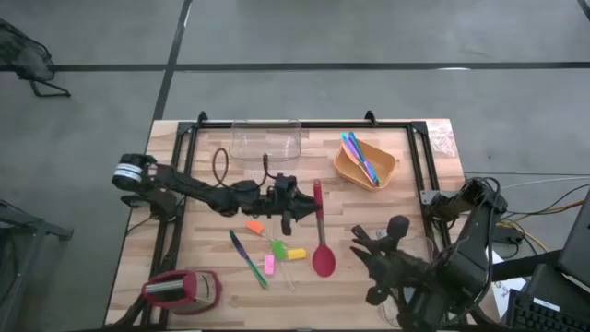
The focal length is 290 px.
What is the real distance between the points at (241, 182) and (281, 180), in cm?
9.8
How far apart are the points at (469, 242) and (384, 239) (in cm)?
15.0
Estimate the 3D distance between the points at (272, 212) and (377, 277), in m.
0.32
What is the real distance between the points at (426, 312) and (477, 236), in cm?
16.2
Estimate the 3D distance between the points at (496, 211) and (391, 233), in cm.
20.1
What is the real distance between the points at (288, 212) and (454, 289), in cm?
36.9
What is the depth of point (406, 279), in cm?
55.4
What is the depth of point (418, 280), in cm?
54.0
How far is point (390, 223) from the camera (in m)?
0.57
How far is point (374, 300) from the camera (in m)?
0.58
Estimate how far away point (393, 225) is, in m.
0.57
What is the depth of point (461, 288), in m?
0.48
